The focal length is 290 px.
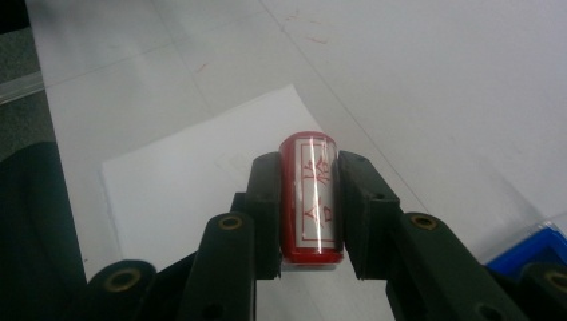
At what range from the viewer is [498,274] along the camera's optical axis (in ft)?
0.21

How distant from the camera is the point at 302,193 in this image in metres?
0.09

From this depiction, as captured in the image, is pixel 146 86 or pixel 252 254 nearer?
pixel 252 254

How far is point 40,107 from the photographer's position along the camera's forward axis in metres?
0.98

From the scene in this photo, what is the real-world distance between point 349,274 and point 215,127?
13.2 cm

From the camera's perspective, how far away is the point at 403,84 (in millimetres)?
231

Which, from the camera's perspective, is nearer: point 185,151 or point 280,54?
point 185,151

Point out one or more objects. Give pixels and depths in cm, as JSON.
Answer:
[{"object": "red stamp", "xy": [309, 194], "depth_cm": 9.3}]

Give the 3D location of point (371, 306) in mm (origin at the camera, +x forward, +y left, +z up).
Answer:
(159, -49, -80)

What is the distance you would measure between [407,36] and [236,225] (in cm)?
25.5

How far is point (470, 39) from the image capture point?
256mm

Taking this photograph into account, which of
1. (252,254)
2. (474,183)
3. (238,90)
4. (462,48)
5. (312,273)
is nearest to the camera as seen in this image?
(252,254)

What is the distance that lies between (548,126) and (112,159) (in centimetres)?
31.5

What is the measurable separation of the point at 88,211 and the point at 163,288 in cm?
15.4

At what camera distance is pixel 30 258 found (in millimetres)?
232

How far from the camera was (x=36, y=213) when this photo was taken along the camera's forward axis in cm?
24.8

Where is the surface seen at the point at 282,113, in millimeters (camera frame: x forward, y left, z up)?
(216, 0, 36)

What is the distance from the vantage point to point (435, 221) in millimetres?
71
